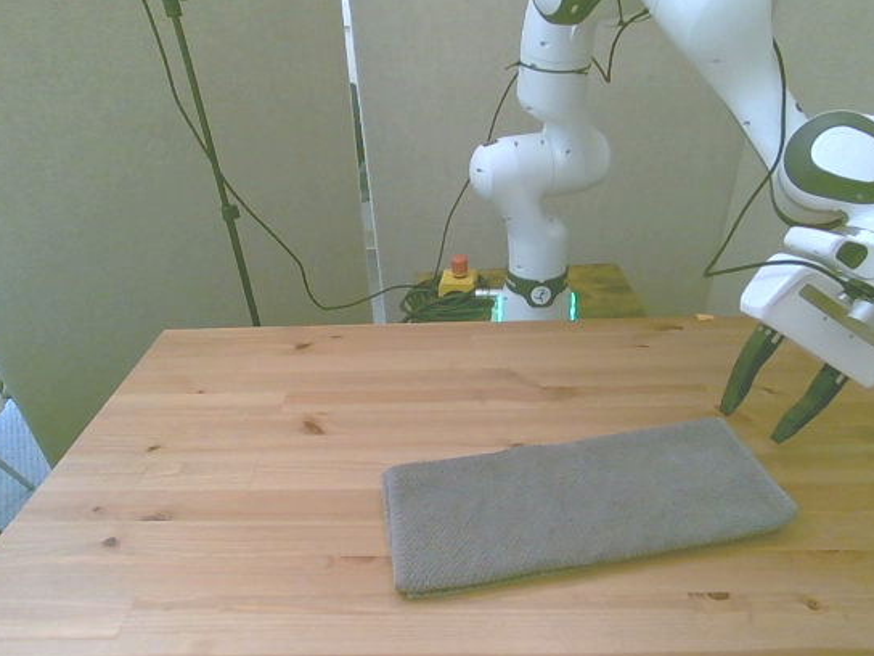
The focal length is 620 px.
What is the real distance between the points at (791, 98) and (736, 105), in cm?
5.9
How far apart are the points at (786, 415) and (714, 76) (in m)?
0.404
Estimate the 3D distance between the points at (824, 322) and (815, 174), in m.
0.148
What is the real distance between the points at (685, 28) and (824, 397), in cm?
43.6
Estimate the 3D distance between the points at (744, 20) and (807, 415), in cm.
43.4
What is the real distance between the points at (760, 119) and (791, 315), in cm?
27.7
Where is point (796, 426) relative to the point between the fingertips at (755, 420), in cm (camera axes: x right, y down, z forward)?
4.4, 0.7, 0.0
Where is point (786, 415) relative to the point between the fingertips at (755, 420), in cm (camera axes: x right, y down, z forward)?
4.2, -0.4, 1.6
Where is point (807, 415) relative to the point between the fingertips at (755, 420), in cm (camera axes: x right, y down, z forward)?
5.5, -0.5, -0.2
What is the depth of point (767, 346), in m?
0.637
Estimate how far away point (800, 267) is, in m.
0.597
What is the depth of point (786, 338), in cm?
63.9
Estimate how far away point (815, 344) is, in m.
0.641
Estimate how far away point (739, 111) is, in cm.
75.5
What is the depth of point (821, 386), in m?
0.676
